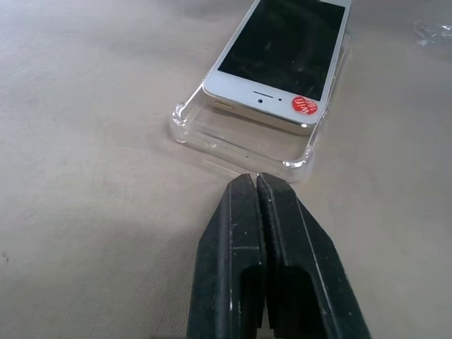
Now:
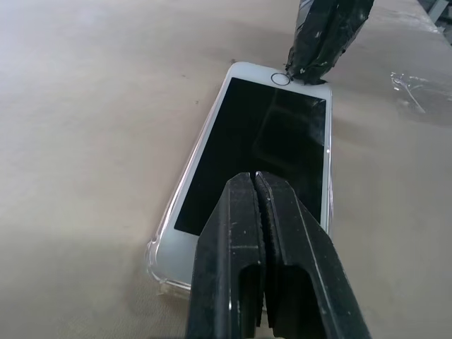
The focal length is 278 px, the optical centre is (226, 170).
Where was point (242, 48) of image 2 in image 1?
out of view
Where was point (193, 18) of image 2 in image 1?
out of view
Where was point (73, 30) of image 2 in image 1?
out of view
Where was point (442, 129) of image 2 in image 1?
out of view
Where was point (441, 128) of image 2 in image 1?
out of view
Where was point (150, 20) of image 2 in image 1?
out of view
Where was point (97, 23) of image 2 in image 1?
out of view
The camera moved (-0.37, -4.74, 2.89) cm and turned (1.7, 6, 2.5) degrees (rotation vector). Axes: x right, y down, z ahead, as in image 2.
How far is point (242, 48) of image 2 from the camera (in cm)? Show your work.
Match in image 1: out of view, so can't triangulate
Estimated depth ≈ 18.2 cm
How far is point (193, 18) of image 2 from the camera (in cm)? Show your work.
Match in image 1: out of view, so can't triangulate
Estimated depth ≈ 20.1 cm
